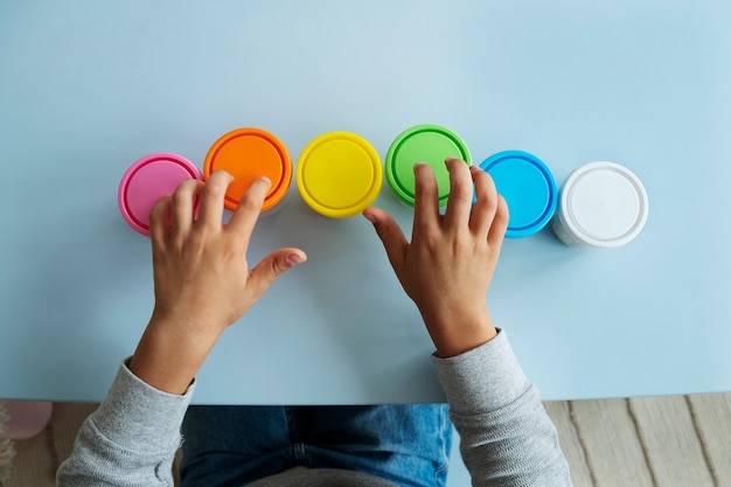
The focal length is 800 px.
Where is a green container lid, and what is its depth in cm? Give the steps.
Location: (426, 153)
Opposite edges: (388, 182), (458, 136)
Size in the image = √((458 - 388)² + (182 - 136)²) = 84 px
True size ≈ 6.1 cm
Depth = focal length · true size / size in the image = 800 · 6.1 / 84 = 58.1 cm
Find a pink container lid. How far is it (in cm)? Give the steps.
Location: (152, 186)
Opposite edges: (122, 215), (181, 155)
Size in the image = √((181 - 122)² + (215 - 155)²) = 84 px
True size ≈ 6.1 cm
Depth = focal length · true size / size in the image = 800 · 6.1 / 84 = 58.1 cm
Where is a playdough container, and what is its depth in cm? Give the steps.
Location: (600, 207)
Opposite edges: (554, 230), (642, 186)
Size in the image = √((642 - 554)² + (230 - 186)²) = 98 px
True size ≈ 7.2 cm
Depth = focal length · true size / size in the image = 800 · 7.2 / 98 = 58.8 cm
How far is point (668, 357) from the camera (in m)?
0.576
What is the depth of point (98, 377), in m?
0.576
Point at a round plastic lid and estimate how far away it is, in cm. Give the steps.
Location: (250, 164)
Opposite edges: (210, 147), (291, 180)
Size in the image = √((291 - 210)² + (180 - 147)²) = 87 px
True size ≈ 6.2 cm
Depth = focal length · true size / size in the image = 800 · 6.2 / 87 = 57.0 cm
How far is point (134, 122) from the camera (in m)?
0.604
